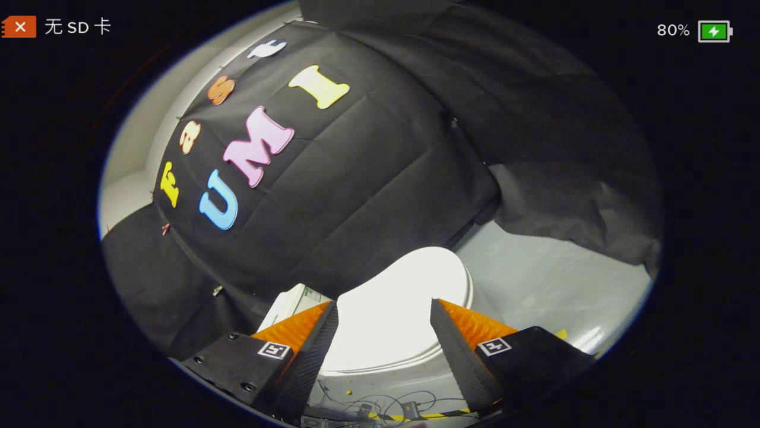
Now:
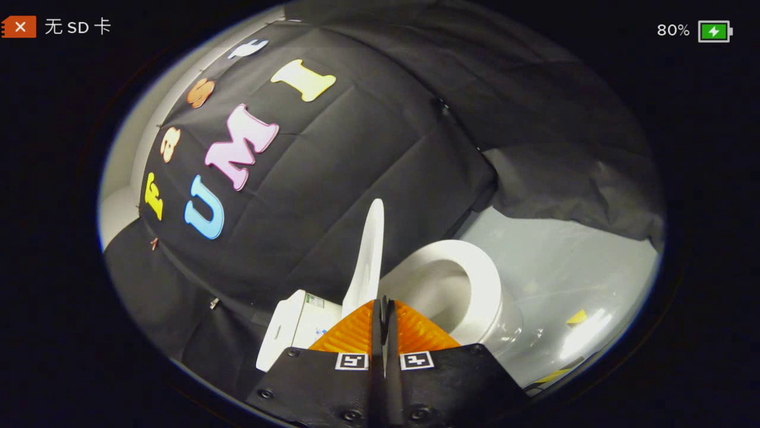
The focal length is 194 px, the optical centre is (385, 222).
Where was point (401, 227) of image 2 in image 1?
[403, 235]
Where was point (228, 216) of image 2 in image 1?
[242, 210]
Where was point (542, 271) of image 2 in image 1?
[531, 289]
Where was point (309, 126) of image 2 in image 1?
[322, 132]
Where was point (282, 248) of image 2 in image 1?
[289, 244]
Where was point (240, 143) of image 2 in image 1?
[258, 143]
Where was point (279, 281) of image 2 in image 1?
[282, 274]
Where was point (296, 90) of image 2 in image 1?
[312, 97]
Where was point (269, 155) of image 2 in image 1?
[284, 157]
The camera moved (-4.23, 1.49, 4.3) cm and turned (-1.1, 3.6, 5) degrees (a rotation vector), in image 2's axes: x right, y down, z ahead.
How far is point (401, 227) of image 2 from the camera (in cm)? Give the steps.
Same point in image 1: (403, 235)
Lens distortion: small
Corrected for the turn = (403, 235) rotated by (1.1, -3.6, -5) degrees = (392, 230)
Disparity in x = 392 - 401 = -9 px, too small to triangulate
Estimated depth ~ 82.4 cm
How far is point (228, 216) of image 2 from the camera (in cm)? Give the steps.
Same point in image 1: (242, 210)
Lens distortion: too large to triangulate
Estimated depth ~ 69.5 cm
